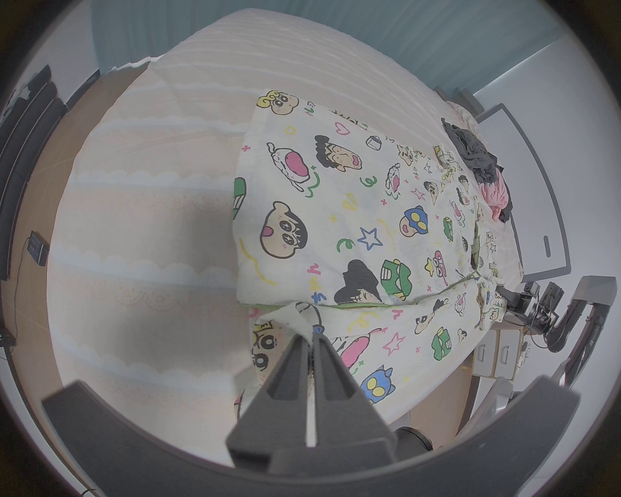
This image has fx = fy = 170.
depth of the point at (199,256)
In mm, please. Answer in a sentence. It's 111 millimeters away.
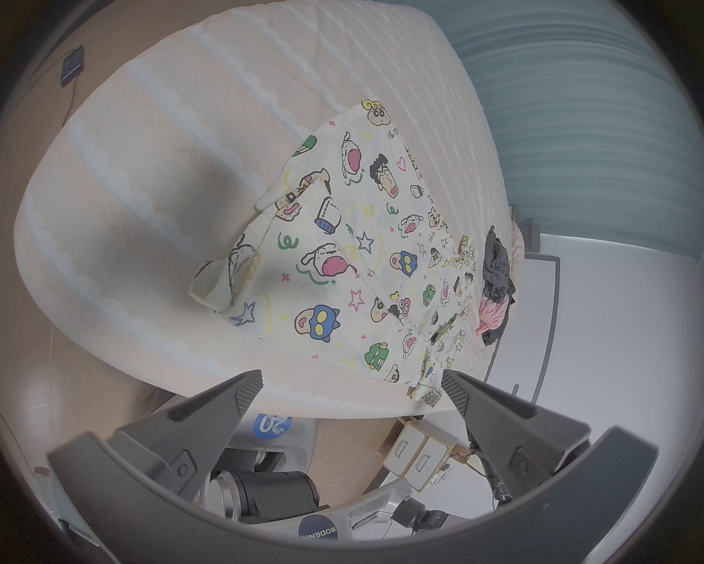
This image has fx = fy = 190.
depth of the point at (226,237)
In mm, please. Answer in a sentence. It's 138 millimeters away.
